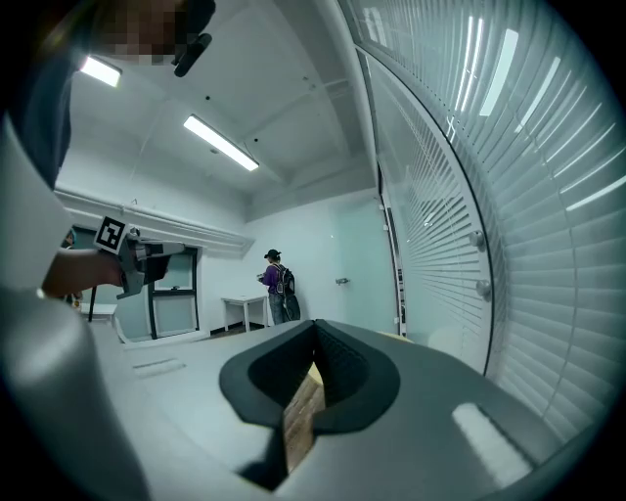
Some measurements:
[request] Pick the farther one: pixel (237, 308) or pixel (317, 126).
[reply] Pixel (237, 308)
[request] Pick the farther one: pixel (309, 114) or pixel (415, 189).
[reply] Pixel (309, 114)
[request] Estimate the camera's range to pixel (364, 239). Report lengths in m.
[reply] Around 2.21 metres
[request] Report the depth value at pixel (352, 312). Report lengths in m.
[reply] Around 2.14 metres
[request] How far is pixel (415, 189) to pixel (309, 114) in m?
[reply] Around 2.12 metres
